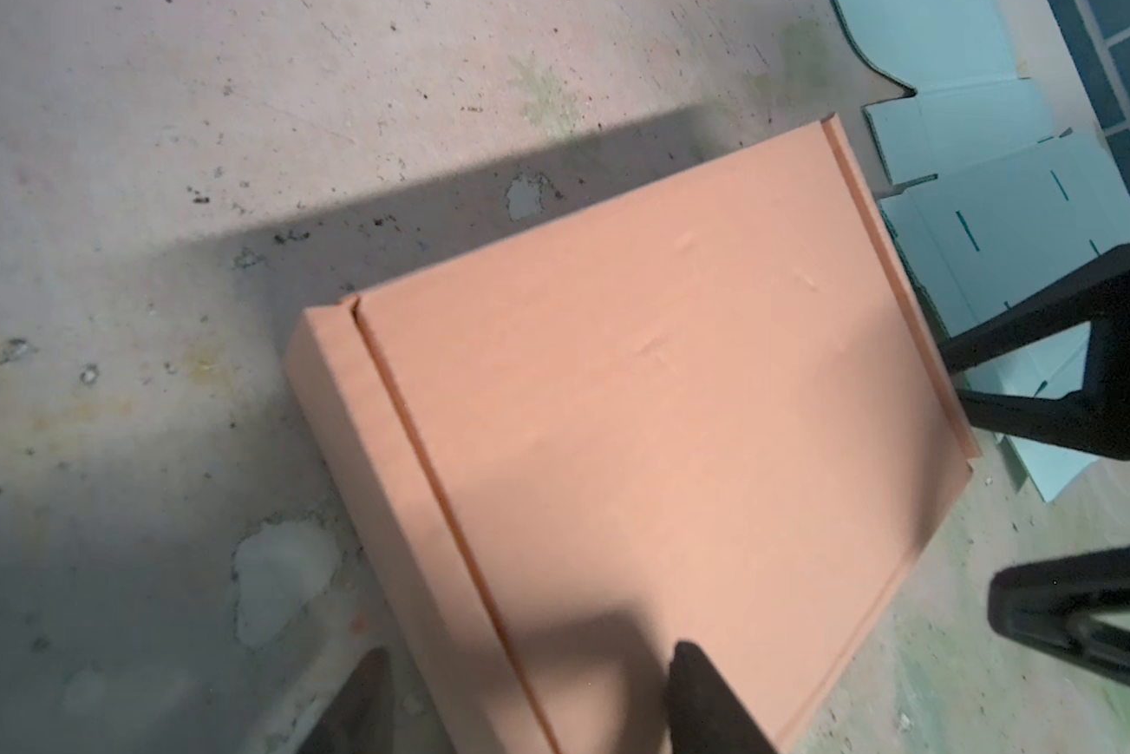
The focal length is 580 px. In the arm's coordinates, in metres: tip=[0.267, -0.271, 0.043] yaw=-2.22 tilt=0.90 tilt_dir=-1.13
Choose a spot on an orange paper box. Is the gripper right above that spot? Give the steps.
Orange paper box: at (638, 422)
Where the gripper would land: (521, 673)
Offset right in the image ≈ 0.021 m
Offset up in the image ≈ 0.039 m
Image right, in the arm's axes = (cos(yaw), sin(yaw)) = (cos(-2.22), sin(-2.22)) = (-0.605, -0.797)
Image up, in the arm's axes = (-sin(yaw), cos(yaw)) = (0.797, -0.605)
Move = offset right × image right + offset up × image up = 0.021 × (-0.605, -0.797) + 0.039 × (0.797, -0.605) = (0.018, -0.040) m
New position = tip + move = (0.267, -0.271) + (0.018, -0.040) = (0.285, -0.311) m
Length of the move = √(0.018² + (-0.040)²) = 0.044 m
Lined up (within 0.02 m)? 0.044 ≥ 0.02, so no
